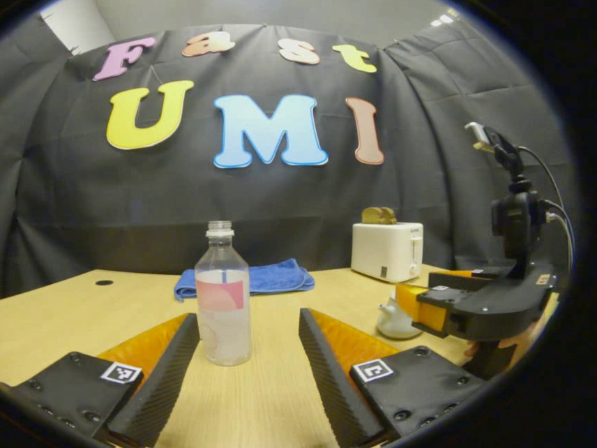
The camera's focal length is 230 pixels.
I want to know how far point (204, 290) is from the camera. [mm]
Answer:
It's about 209 millimeters away.
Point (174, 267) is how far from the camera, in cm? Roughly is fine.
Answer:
62 centimeters from the camera.
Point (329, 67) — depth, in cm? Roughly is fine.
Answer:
Somewhere near 75 centimeters.
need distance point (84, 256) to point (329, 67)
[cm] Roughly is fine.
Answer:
I'd say 133 centimeters.
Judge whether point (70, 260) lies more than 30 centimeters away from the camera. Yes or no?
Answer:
yes
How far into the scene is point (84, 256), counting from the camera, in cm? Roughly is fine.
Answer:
52 centimeters, roughly.
